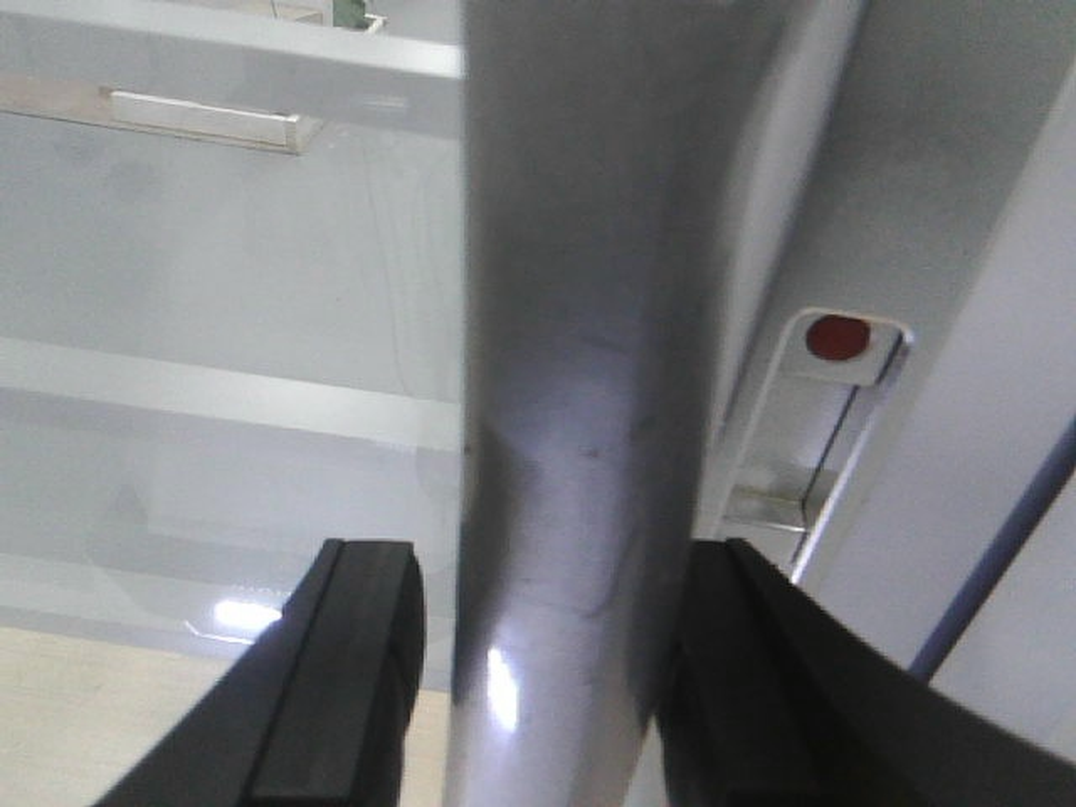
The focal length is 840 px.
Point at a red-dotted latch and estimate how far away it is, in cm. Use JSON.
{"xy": [828, 337], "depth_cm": 19.0}
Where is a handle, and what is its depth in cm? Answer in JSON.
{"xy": [580, 422], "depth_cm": 7.0}
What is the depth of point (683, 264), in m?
0.061
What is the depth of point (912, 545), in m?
0.214
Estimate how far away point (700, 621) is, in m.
0.086
